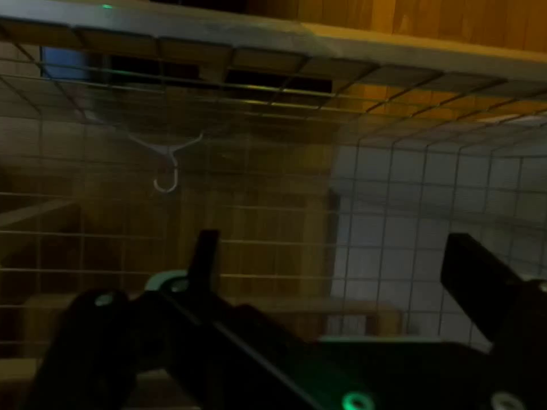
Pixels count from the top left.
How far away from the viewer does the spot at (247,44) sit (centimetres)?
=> 20.5 cm, roughly.
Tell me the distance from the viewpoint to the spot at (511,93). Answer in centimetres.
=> Roughly 26.5 cm.
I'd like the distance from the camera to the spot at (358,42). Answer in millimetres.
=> It's 216 mm away.
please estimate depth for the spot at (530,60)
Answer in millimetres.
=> Looks like 238 mm.
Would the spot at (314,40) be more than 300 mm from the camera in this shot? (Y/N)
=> N
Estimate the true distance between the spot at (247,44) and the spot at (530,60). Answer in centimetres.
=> Looks like 15.7 cm.
